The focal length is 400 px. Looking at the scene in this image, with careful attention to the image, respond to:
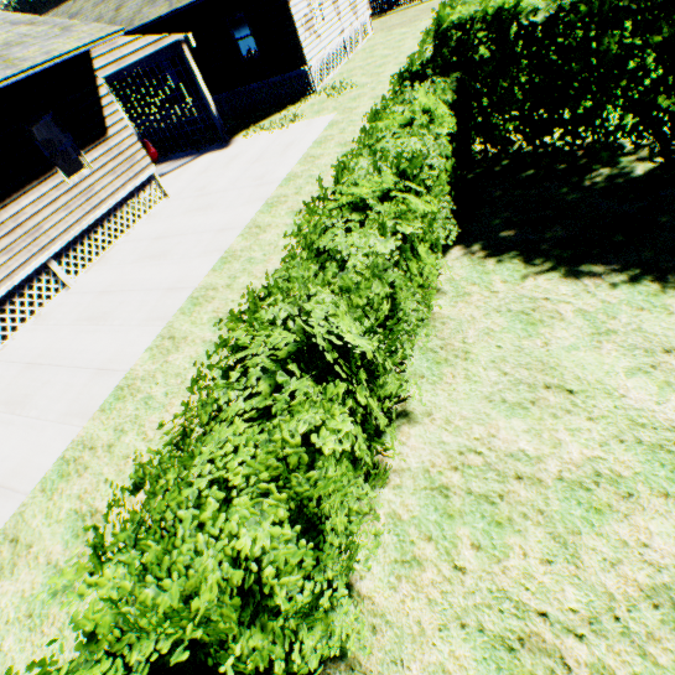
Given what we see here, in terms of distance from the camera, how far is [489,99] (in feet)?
24.6

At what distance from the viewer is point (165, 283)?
9.88 meters

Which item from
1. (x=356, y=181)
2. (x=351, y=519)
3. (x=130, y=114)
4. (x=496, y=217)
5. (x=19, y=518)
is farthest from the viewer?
(x=130, y=114)

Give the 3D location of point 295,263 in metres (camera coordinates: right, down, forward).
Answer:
(-0.40, -0.71, 3.84)

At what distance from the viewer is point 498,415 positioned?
4.64 meters

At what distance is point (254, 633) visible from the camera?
2.44 metres

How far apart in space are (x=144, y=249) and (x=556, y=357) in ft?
37.0

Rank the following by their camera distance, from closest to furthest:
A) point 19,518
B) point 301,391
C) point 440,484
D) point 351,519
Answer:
1. point 301,391
2. point 351,519
3. point 440,484
4. point 19,518

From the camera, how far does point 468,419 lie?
4723 mm

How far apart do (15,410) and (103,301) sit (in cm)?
334

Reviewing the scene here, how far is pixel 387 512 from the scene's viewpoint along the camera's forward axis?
424 centimetres

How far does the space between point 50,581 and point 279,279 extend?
3.26m

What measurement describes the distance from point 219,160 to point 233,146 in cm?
125

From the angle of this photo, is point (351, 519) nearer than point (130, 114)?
Yes

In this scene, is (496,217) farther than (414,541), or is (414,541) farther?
(496,217)

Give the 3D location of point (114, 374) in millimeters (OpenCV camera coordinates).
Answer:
(-4342, 736, 7743)

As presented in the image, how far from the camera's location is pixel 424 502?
4187 millimetres

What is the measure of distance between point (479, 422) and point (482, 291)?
2397 mm

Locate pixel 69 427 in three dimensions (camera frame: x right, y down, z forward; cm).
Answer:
(-473, 161, 700)

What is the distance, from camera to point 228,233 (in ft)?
35.4

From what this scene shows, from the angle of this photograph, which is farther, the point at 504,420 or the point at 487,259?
the point at 487,259

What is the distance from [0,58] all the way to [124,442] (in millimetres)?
10080

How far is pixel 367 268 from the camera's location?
12.5 ft
